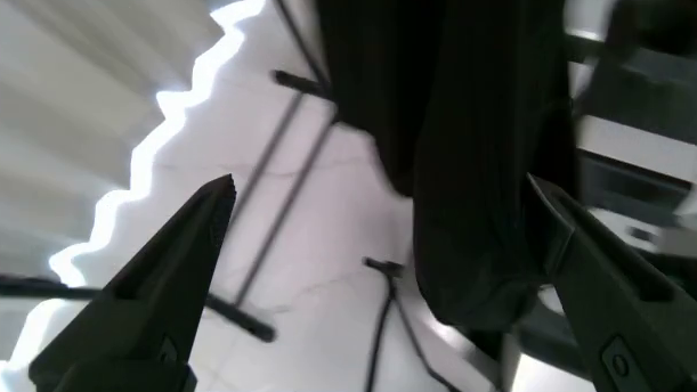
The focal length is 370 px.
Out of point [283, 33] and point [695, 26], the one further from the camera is point [283, 33].
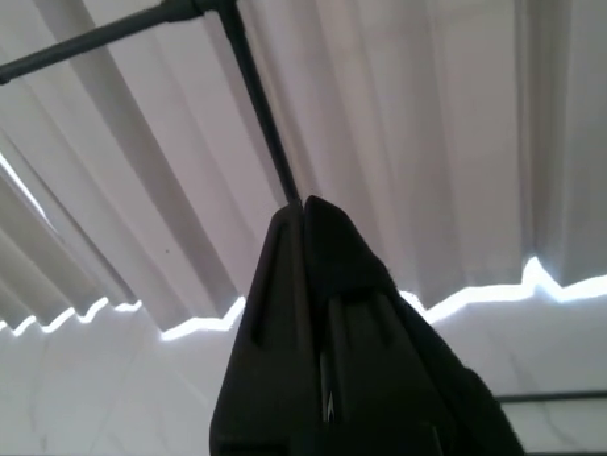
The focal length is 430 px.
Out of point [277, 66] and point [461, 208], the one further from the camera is point [461, 208].
